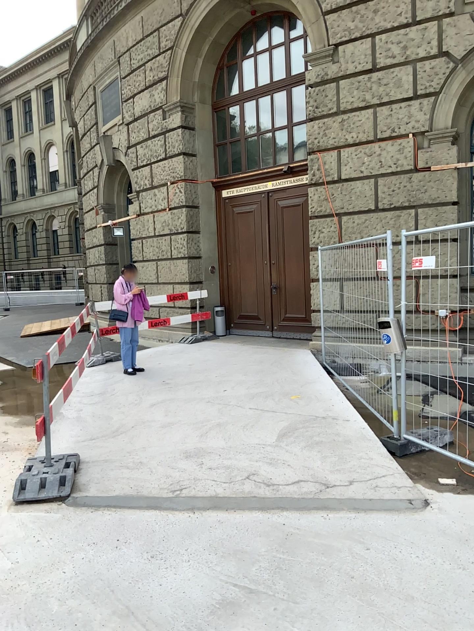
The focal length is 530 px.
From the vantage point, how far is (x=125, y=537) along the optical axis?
10.5 feet

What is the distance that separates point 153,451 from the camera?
15.1 feet

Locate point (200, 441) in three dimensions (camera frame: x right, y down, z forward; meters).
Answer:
(-0.35, 1.18, 4.84)

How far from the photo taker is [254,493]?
377cm

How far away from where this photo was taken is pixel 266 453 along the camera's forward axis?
4520mm

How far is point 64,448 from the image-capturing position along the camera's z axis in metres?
4.70

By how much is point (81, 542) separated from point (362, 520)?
1752 millimetres

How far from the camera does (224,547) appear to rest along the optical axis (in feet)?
9.98

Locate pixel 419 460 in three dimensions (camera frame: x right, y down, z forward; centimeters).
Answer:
(153, 124, 443)

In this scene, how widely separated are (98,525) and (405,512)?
199 centimetres

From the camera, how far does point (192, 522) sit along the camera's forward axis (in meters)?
3.39

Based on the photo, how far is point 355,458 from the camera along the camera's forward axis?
4.36m

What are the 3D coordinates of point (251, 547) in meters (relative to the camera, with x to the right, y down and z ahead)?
(0.08, 1.35, 3.04)

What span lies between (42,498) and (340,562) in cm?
213

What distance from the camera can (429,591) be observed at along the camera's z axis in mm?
2584
